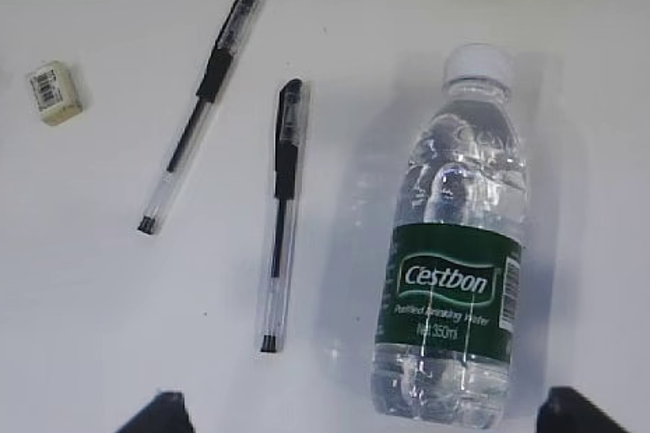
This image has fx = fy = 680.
Width of the eraser @ (56, 95) please.
=> 2.4 centimeters
What's the span of the eraser @ (56, 95) along its longest direction?
=> 3.5 centimeters
Depth to the eraser @ (56, 95), please.
=> 39.8 centimeters
The bottle @ (456, 260) is how far from the camera?
=> 28.6 centimeters
